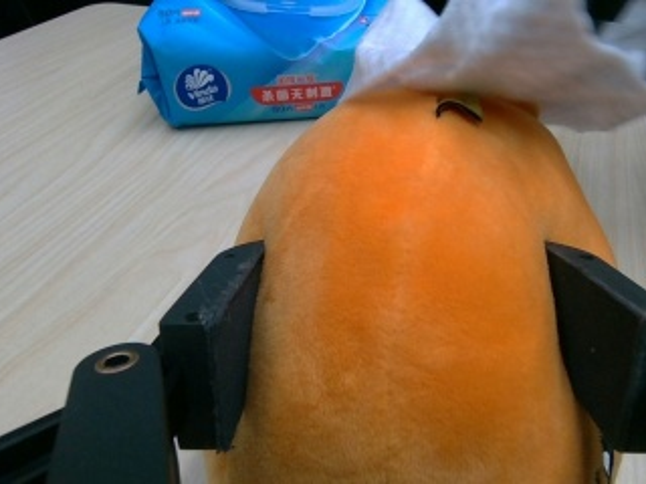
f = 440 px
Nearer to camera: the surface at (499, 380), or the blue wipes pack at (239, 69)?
surface at (499, 380)
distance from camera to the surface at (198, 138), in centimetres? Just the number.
31.1
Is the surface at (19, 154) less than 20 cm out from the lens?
no
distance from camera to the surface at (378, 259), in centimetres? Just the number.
7.7
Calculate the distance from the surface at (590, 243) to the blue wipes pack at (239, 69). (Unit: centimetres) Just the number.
24.5
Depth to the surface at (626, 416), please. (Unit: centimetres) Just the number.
6.6
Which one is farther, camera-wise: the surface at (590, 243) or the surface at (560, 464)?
surface at (590, 243)
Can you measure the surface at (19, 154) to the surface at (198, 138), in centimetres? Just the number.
11.8
